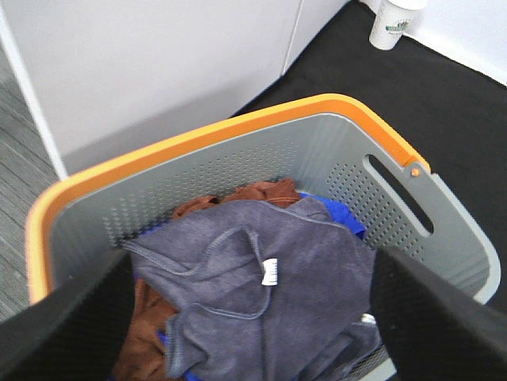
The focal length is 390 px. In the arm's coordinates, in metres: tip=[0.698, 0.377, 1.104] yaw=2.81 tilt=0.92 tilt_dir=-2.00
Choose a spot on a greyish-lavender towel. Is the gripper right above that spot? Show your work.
Greyish-lavender towel: pixel (238, 329)
Spot straight below the gripper: (200, 368)
Gap right in the picture ≈ 0.036 m
Gap up in the picture ≈ 0.037 m
Picture right, in the arm's axes = (cos(yaw), sin(yaw)) = (cos(2.81), sin(2.81)) = (-0.946, 0.326)
Picture up, in the arm's axes = (-sin(yaw), cos(yaw)) = (-0.326, -0.946)
Move = gap right × picture right + gap up × picture up = 0.036 × (-0.946, 0.326) + 0.037 × (-0.326, -0.946) = (-0.046, -0.023) m
Target = tip + move = (0.698, 0.377) + (-0.046, -0.023) = (0.652, 0.354) m
Distance to move = √((-0.046)² + (-0.023)²) = 0.051 m
Lined up (within 0.02 m)? 0.051 ≥ 0.02, so no
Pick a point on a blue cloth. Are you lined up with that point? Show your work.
Blue cloth: pixel (338, 210)
Spot straight below the gripper: (200, 368)
Gap right in the picture ≈ 0.176 m
Gap up in the picture ≈ 0.201 m
Picture right, in the arm's axes = (cos(yaw), sin(yaw)) = (cos(2.81), sin(2.81)) = (-0.946, 0.326)
Picture up, in the arm's axes = (-sin(yaw), cos(yaw)) = (-0.326, -0.946)
Move = gap right × picture right + gap up × picture up = 0.176 × (-0.946, 0.326) + 0.201 × (-0.326, -0.946) = (-0.232, -0.133) m
Target = tip + move = (0.698, 0.377) + (-0.232, -0.133) = (0.466, 0.244) m
Distance to move = √((-0.232)² + (-0.133)²) = 0.267 m
Lined up (within 0.02 m)? 0.267 ≥ 0.02, so no
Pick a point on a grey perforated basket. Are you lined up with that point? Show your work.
Grey perforated basket: pixel (312, 140)
Spot straight below the gripper: (200, 368)
Gap right in the picture ≈ 0.125 m
Gap up in the picture ≈ 0.267 m
Picture right, in the arm's axes = (cos(yaw), sin(yaw)) = (cos(2.81), sin(2.81)) = (-0.946, 0.326)
Picture up, in the arm's axes = (-sin(yaw), cos(yaw)) = (-0.326, -0.946)
Move = gap right × picture right + gap up × picture up = 0.125 × (-0.946, 0.326) + 0.267 × (-0.326, -0.946) = (-0.205, -0.212) m
Target = tip + move = (0.698, 0.377) + (-0.205, -0.212) = (0.493, 0.165) m
Distance to move = √((-0.205)² + (-0.212)²) = 0.295 m
Lined up (within 0.02 m)? 0.295 ≥ 0.02, so no
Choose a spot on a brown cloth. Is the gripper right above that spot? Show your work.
Brown cloth: pixel (280, 194)
Spot straight below the gripper: (200, 368)
Gap right in the picture ≈ 0.091 m
Gap up in the picture ≈ 0.209 m
Picture right, in the arm's axes = (cos(yaw), sin(yaw)) = (cos(2.81), sin(2.81)) = (-0.946, 0.326)
Picture up, in the arm's axes = (-sin(yaw), cos(yaw)) = (-0.326, -0.946)
Move = gap right × picture right + gap up × picture up = 0.091 × (-0.946, 0.326) + 0.209 × (-0.326, -0.946) = (-0.154, -0.168) m
Target = tip + move = (0.698, 0.377) + (-0.154, -0.168) = (0.544, 0.209) m
Distance to move = √((-0.154)² + (-0.168)²) = 0.228 m
Lined up (within 0.02 m)? 0.228 ≥ 0.02, so no
